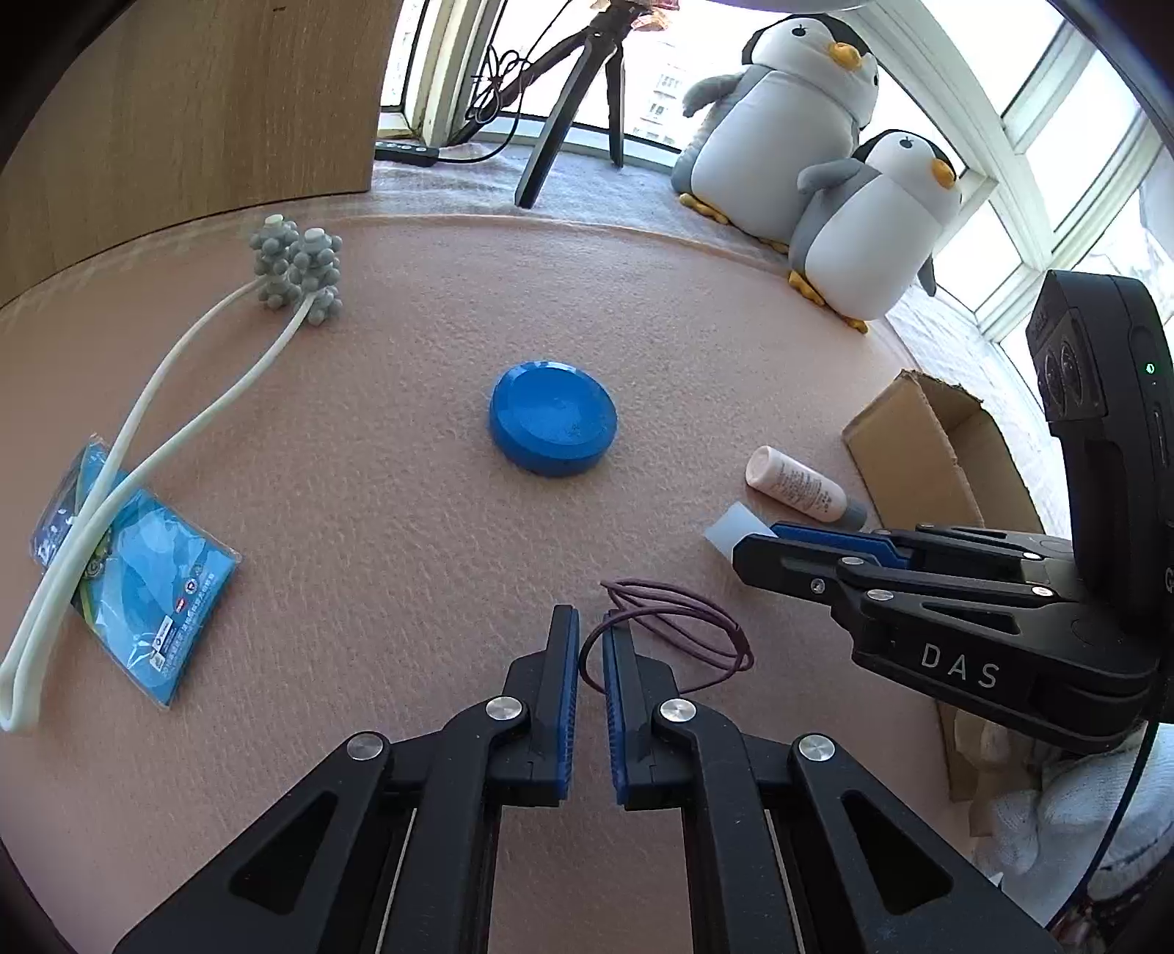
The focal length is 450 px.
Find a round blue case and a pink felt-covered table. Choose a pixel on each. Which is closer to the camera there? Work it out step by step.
Round blue case: pixel (555, 419), depth ≈ 16.7 cm
Pink felt-covered table: pixel (367, 514), depth ≈ 13.9 cm
Compare the depths: 13.9 < 16.7
Closer to the camera: pink felt-covered table
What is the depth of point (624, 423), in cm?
19.6
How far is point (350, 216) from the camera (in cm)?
21.1
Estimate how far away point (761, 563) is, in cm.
15.1
